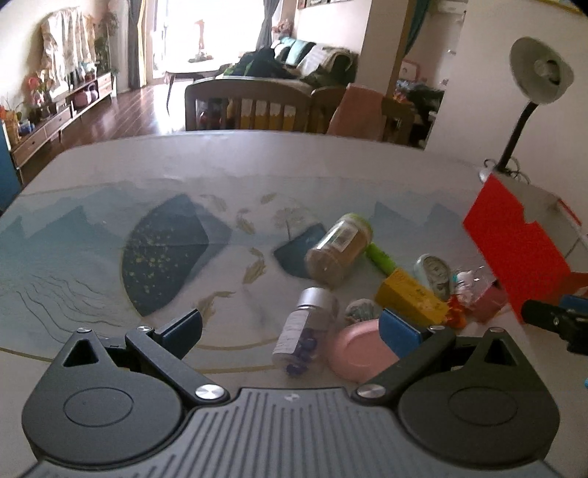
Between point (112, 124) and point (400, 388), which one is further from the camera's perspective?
point (112, 124)

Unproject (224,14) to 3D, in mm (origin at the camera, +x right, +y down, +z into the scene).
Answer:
(-1016, -3511, 3008)

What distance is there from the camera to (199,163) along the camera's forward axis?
41.4 cm

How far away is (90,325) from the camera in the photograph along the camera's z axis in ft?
0.651

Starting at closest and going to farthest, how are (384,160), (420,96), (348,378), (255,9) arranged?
1. (348,378)
2. (384,160)
3. (420,96)
4. (255,9)

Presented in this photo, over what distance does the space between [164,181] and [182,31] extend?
4.450 metres

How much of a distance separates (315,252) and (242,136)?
13.71 inches

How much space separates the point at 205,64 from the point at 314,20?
1.398 m

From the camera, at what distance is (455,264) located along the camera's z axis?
325mm

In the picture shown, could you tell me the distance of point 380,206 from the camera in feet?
1.287

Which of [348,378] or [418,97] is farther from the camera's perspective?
[418,97]

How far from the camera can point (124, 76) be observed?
308.0cm

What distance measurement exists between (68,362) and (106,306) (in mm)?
188

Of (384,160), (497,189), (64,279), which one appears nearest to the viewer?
(64,279)

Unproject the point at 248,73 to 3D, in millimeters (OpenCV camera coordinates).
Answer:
(-305, -1233, 1690)

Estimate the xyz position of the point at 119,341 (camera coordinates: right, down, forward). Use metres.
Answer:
(-0.063, 0.035, 0.083)

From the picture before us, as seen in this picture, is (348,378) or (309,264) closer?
(348,378)

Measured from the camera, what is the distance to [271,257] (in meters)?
0.292

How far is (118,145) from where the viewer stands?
17.37 inches

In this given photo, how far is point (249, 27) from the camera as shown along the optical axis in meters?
3.239

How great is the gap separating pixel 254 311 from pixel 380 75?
211.5 cm

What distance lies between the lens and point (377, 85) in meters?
1.772

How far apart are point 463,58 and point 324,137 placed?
34.03 inches
